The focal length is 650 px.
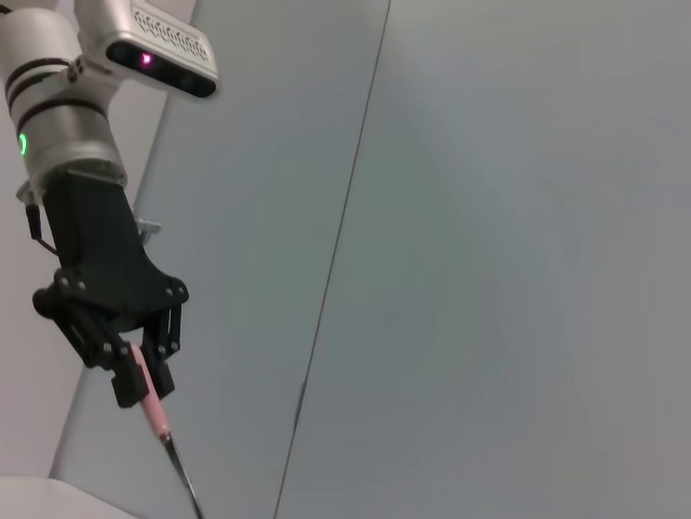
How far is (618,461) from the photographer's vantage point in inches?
20.46

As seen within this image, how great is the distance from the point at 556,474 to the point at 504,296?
16.0 centimetres

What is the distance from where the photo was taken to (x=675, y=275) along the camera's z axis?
539mm

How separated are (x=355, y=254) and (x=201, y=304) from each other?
225mm

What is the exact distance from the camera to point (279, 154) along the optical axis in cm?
82.7

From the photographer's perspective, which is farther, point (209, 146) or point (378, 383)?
point (209, 146)

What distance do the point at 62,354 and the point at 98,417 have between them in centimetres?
9.7

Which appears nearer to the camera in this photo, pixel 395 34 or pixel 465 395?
pixel 465 395

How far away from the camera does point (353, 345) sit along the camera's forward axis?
0.681 m

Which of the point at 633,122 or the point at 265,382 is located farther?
the point at 265,382

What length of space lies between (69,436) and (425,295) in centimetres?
53.8

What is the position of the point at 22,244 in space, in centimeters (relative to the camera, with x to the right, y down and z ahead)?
(-40.9, -2.0, 81.6)

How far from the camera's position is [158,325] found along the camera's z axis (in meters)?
0.384

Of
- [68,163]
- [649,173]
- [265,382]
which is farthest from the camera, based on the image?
[265,382]

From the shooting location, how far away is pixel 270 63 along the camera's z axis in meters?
0.887

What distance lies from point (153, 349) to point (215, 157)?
21.75 inches

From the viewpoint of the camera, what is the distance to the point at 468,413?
1.951 feet

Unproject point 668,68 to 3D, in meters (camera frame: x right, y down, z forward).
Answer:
(0.285, -0.174, 0.597)

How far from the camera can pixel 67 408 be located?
878mm

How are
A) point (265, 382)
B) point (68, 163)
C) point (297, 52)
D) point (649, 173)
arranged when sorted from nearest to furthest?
point (68, 163) < point (649, 173) < point (265, 382) < point (297, 52)

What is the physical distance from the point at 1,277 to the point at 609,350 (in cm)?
68.8

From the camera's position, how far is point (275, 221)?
795 millimetres

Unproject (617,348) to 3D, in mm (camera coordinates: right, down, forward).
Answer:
(218, 72, 545)
